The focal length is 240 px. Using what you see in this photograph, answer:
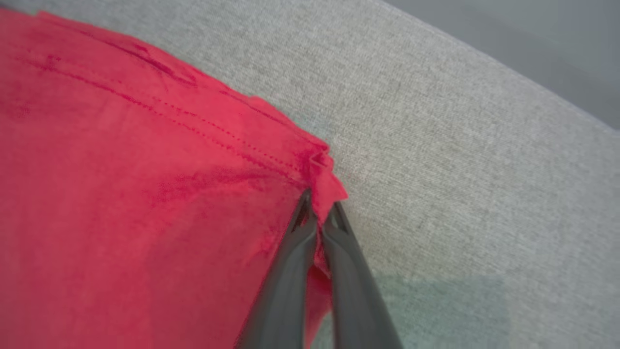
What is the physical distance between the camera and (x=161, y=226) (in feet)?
0.351

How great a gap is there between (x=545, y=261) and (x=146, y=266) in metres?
0.181

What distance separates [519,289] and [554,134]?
0.080 metres

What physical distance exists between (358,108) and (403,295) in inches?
3.33

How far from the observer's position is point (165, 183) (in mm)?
110

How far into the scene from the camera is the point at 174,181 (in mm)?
111

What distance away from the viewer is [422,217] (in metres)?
0.102

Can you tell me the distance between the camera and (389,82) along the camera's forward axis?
0.114 meters

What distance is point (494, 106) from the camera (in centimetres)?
11.7

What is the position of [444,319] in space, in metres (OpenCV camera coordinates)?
(0.059, 0.063, 0.101)

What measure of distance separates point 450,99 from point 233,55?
10.7 cm

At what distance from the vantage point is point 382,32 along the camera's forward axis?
0.387 ft

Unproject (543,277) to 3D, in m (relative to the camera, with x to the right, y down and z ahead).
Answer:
(0.110, 0.048, 0.105)

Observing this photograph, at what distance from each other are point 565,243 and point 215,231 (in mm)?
163

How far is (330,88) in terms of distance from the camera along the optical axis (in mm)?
112

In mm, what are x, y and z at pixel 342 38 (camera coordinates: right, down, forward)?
(17, -66, 115)

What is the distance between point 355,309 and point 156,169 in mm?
104

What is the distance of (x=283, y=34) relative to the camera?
0.374 feet
